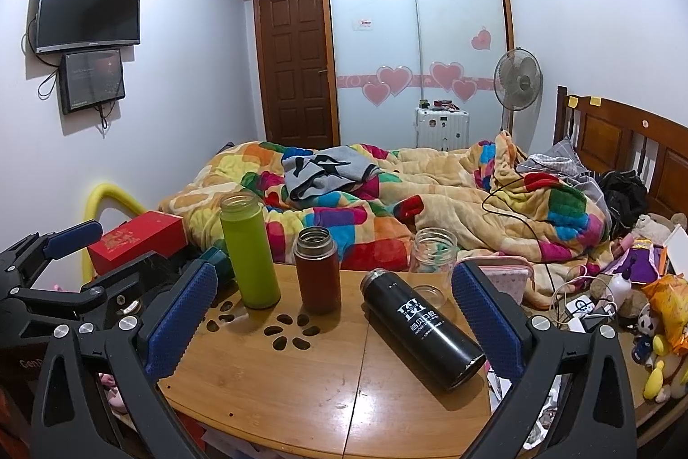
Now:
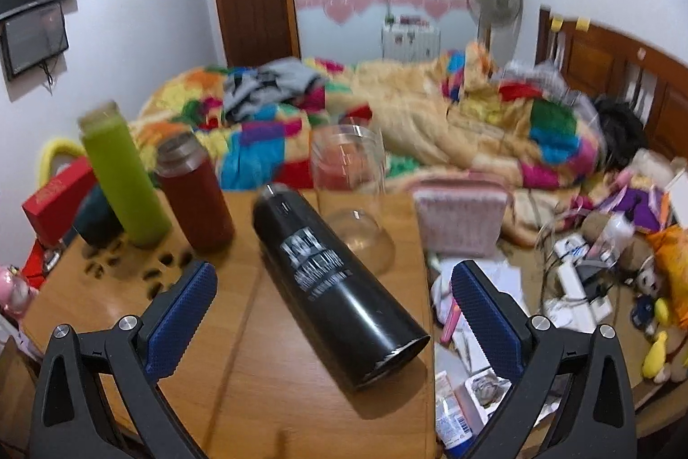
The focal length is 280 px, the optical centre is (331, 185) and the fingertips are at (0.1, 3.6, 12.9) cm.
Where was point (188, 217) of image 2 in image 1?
[311, 290]
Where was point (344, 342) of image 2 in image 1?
[441, 363]
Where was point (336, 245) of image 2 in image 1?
[430, 307]
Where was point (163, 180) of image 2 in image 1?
[300, 261]
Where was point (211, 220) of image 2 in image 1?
[332, 292]
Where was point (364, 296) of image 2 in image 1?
[451, 335]
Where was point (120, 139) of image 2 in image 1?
[259, 225]
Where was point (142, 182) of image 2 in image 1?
[269, 259]
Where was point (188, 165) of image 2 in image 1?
[325, 254]
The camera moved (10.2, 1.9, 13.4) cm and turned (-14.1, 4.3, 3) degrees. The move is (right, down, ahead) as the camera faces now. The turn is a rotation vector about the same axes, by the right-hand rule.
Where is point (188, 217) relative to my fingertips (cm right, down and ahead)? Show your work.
Match in image 1: (311, 290)
Lens distortion: too large to triangulate
Depth ~ 26.0 cm
Right of the camera ~ -14.8 cm
Down from the camera ~ 3.3 cm
Offset = (right, down, depth) - fingertips = (-14.8, 3.3, 26.0) - (0.1, 3.6, 12.9) = (-14.9, -0.3, 13.1) cm
Between the fingers? no
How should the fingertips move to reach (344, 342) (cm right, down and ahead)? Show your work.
Match in image 1: (441, 363)
Lens distortion: too large to triangulate
Depth ~ 15.5 cm
Right of the camera ~ 0.8 cm
Down from the camera ~ 9.8 cm
Offset = (right, down, depth) - fingertips = (0.8, 9.8, 15.5) - (0.1, 3.6, 12.9) = (0.7, 6.2, 2.6) cm
Between the fingers? no
